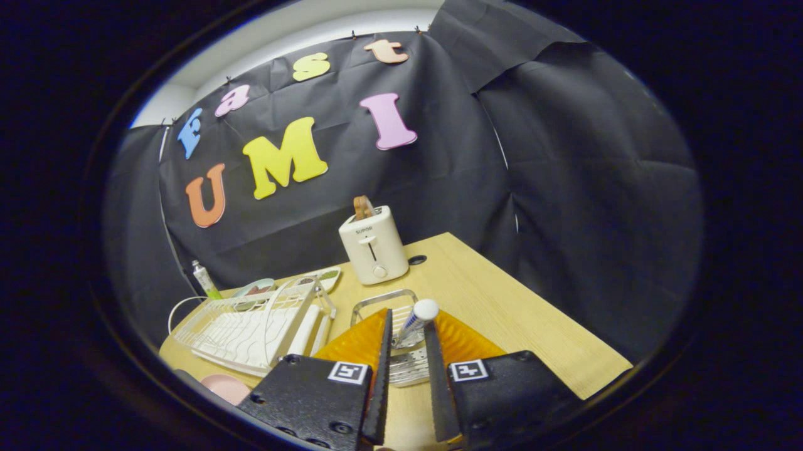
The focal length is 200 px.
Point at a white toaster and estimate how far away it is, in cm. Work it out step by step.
Pixel: (369, 235)
Opposite edges: (348, 255), (399, 238)
Size in the image = sqrt((399 - 348)^2 + (255 - 238)^2) = 54 px
True size ≈ 12.0 cm
Depth = focal length * true size / size in the image = 200 * 12.0 / 54 = 44.4 cm
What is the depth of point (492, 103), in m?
0.615
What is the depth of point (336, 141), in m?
0.648
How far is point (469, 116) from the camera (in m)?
0.694
